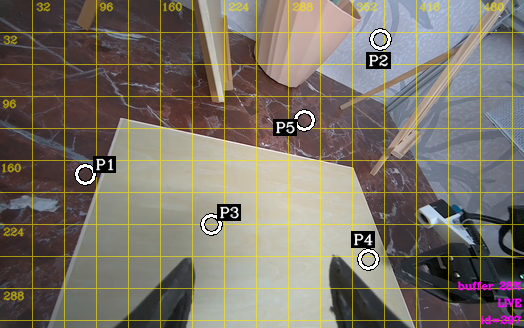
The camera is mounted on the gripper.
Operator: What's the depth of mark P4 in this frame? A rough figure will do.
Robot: That's 0.32 m.
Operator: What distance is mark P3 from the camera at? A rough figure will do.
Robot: Close to 0.23 m.
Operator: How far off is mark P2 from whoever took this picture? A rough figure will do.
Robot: About 0.60 m from the camera.
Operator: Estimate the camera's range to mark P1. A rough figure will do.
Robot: It's roughly 0.20 m from the lens.
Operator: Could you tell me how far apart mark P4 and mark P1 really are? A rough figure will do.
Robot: About 0.42 m apart.
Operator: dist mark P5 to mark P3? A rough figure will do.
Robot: It's about 0.32 m.
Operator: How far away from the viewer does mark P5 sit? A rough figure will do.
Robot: Its depth is about 0.45 m.
